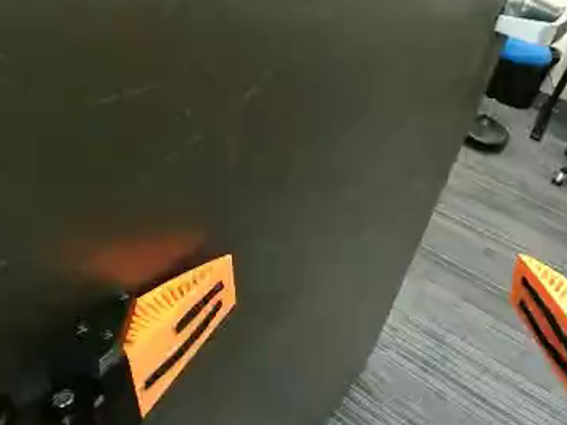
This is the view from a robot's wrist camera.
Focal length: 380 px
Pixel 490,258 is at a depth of 1.373 metres.
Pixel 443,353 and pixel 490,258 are 0.479 metres apart.
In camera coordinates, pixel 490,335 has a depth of 1.149 metres.
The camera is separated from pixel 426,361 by 1.093 metres.
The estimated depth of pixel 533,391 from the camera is 1.028 metres.
